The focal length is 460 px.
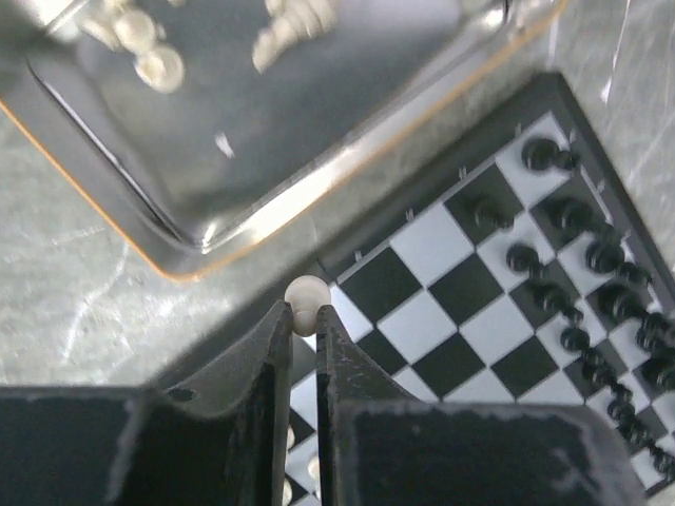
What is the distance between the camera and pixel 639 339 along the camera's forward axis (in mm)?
258

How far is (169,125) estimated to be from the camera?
0.678 feet

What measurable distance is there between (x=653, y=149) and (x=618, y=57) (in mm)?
54

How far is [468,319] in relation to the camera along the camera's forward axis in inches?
9.54

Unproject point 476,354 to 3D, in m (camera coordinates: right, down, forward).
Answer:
(0.076, 0.056, 0.250)

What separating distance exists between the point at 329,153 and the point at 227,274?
0.265ft

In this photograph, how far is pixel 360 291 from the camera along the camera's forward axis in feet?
0.752

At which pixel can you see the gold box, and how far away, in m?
(91, 200), 0.168 m

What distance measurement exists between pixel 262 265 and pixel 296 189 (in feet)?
0.142

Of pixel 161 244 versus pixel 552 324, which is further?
pixel 552 324

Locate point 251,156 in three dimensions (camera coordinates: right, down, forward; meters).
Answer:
(-0.041, -0.046, 0.216)

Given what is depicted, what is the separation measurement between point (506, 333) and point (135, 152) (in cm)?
21.0

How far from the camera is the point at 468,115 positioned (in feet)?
0.731

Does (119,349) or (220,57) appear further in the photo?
(119,349)

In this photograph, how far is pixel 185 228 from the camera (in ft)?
0.731

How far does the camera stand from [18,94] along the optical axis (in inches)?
6.50

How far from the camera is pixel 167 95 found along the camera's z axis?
0.202 m

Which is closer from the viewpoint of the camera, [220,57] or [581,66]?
[220,57]

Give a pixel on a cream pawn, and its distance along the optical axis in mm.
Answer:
[306,295], 143 mm
